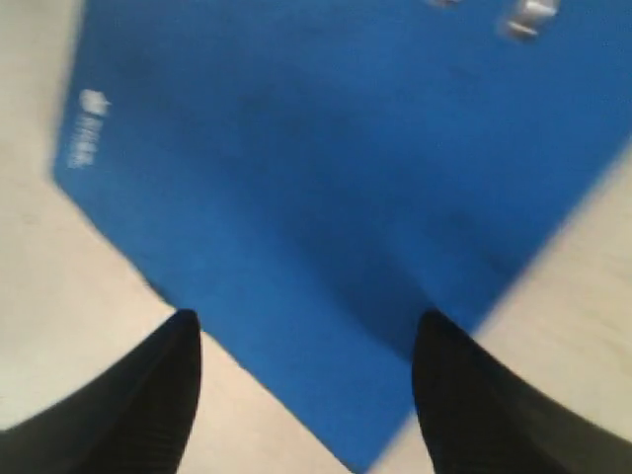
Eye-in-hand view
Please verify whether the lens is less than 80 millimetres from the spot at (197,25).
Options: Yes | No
No
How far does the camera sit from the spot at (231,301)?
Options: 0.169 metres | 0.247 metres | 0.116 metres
0.169 metres
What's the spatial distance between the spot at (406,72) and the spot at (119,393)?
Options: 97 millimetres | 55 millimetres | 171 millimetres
97 millimetres
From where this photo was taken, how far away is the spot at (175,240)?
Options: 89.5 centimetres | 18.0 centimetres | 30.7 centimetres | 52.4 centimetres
18.0 centimetres
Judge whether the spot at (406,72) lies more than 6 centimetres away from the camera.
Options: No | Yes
Yes
